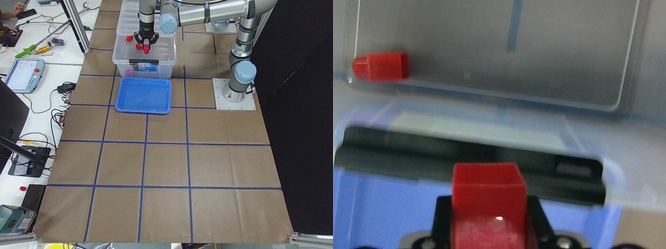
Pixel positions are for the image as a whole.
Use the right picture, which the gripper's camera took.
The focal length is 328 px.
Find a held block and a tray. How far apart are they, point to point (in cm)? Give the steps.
Held block: at (488, 207), depth: about 14.2 cm
Tray: at (377, 207), depth: about 40.8 cm
Gap across the image: about 15.1 cm
Depth gap = 40.8 - 14.2 = 26.6 cm
Distance = sqrt(gap across the image^2 + depth gap^2) = sqrt(15.1^2 + 26.6^2) = 30.6 cm
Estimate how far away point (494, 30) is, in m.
0.365
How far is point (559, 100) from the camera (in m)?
0.372
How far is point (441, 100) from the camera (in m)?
0.380
